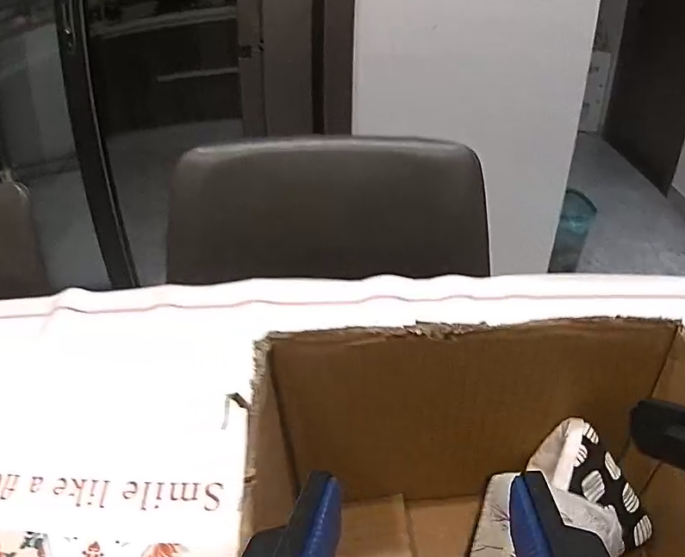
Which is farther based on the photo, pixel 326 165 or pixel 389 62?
pixel 389 62

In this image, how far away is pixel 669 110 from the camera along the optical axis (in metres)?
2.44

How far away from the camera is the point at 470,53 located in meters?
1.19

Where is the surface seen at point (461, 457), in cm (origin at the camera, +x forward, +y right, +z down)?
(30.5, 7.2, 10.9)

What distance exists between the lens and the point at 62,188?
1.52 metres

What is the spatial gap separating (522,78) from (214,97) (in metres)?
2.35

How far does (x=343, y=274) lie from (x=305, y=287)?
80mm

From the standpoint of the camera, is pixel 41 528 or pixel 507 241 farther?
pixel 507 241

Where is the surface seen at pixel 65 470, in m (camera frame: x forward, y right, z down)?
(0.365, -0.229, 0.143)

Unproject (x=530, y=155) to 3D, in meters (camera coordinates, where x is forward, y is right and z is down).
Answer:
(1.338, 0.492, -0.342)

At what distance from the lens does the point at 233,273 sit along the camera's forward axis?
613 millimetres

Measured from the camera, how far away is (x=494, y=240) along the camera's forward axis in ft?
4.89

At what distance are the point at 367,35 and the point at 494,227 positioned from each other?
0.65 metres

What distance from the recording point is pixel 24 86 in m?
1.31

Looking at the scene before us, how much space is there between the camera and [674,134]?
2.40m

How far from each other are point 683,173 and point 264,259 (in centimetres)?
258.8

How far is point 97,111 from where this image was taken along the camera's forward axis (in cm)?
137.8

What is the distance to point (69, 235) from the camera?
162.5 cm

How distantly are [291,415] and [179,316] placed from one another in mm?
279

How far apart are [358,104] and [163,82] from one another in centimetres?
228.4

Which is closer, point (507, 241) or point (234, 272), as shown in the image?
point (234, 272)

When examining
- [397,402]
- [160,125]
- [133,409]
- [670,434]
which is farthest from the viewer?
[160,125]

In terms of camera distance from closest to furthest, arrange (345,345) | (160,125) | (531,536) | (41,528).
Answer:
(531,536)
(345,345)
(41,528)
(160,125)
